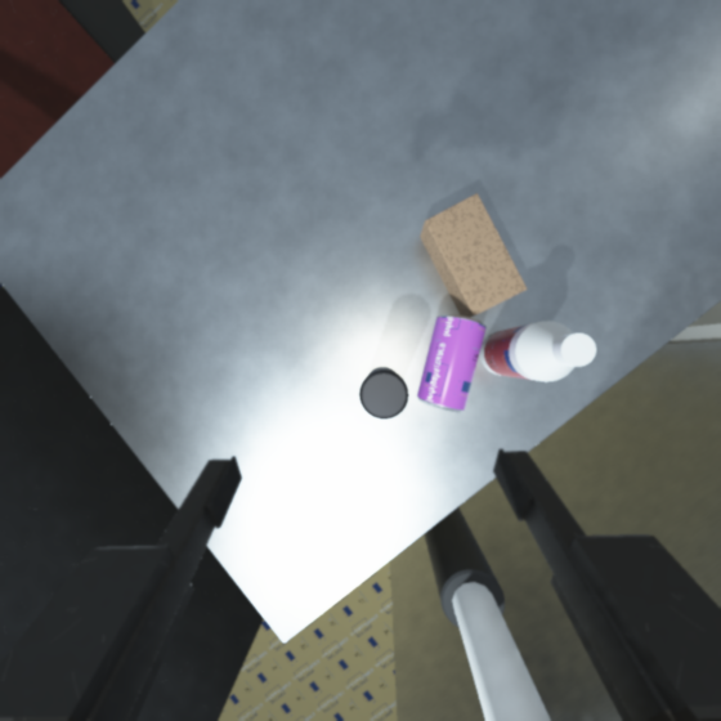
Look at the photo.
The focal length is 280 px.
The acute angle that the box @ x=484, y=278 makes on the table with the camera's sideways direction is 63°.
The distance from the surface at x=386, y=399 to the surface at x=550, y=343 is 0.170 meters.
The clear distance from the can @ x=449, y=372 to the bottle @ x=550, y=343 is 0.012 meters.
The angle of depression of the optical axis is 86°.
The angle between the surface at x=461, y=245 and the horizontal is 0°.
